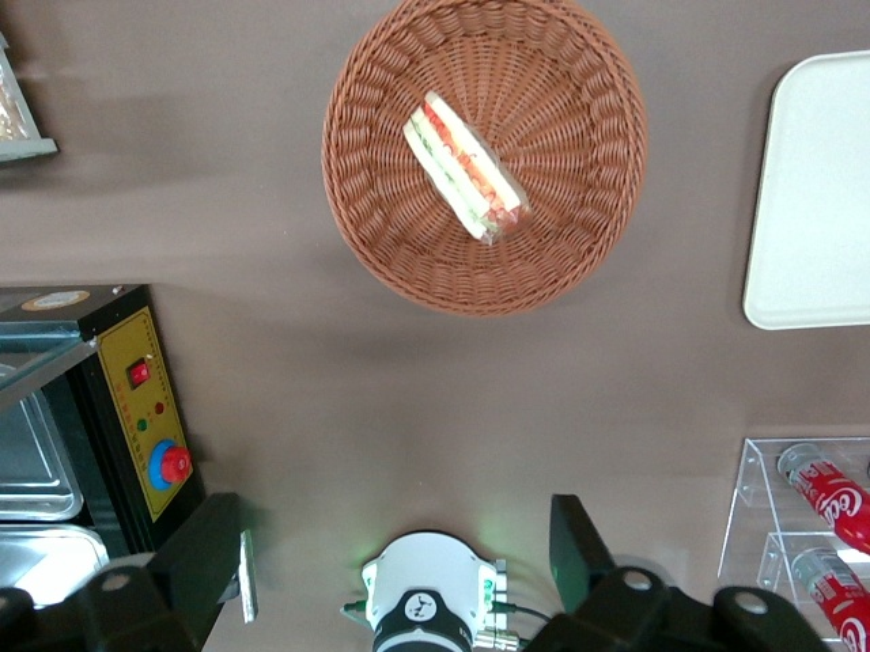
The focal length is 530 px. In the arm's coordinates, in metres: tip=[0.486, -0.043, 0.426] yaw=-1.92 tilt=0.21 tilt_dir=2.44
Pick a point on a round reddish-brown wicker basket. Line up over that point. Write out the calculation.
Round reddish-brown wicker basket: at (572, 154)
Going straight down, the gripper lands at: (452, 242)
Offset right in the image: about 0.116 m
Offset up in the image: about 0.087 m
Image right, in the arm's axes = (cos(yaw), sin(yaw)) = (cos(-1.92), sin(-1.92)) = (-0.342, -0.940)
Image up, in the arm's axes = (-sin(yaw), cos(yaw)) = (0.940, -0.342)
Move = offset right * image right + offset up * image up = 0.116 * (-0.342, -0.940) + 0.087 * (0.940, -0.342) = (0.042, -0.139) m
Goal = tip + move = (0.486, -0.043) + (0.042, -0.139) = (0.528, -0.182) m
Distance to move = sqrt(0.042^2 + (-0.139)^2) = 0.145 m
Lined up to begin with (within 0.02 m)? 0.145 >= 0.02, so no
